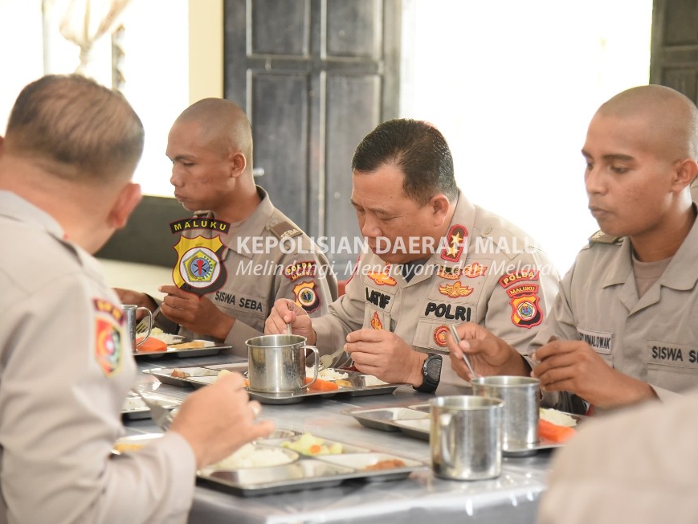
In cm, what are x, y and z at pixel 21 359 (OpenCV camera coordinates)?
(-45, 13, 145)

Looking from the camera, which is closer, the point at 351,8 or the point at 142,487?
the point at 142,487

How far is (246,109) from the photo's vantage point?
6.49 meters

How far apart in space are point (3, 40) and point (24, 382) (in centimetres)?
940

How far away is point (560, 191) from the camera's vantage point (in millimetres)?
9401

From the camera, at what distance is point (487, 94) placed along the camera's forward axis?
997cm

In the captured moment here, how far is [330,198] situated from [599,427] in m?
5.91

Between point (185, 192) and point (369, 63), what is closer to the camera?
point (185, 192)

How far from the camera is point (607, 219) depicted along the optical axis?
2552 mm

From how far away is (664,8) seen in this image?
5438mm

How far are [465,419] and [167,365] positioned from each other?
1.49 m

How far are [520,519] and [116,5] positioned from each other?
326 inches

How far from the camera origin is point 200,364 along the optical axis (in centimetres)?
312

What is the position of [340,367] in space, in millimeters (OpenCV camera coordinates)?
(-27, 319, 3199)

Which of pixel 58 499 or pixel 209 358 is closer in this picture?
pixel 58 499

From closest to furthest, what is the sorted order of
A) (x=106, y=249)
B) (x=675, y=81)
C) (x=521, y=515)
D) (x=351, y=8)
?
(x=521, y=515), (x=675, y=81), (x=351, y=8), (x=106, y=249)

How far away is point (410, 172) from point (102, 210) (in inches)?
57.0

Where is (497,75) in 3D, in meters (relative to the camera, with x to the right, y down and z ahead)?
(1.39, -1.74, 9.88)

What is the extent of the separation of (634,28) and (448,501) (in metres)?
8.17

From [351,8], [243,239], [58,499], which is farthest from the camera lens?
[351,8]

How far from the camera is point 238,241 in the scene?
148 inches

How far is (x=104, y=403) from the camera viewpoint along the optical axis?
149cm

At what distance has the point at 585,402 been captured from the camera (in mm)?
2685
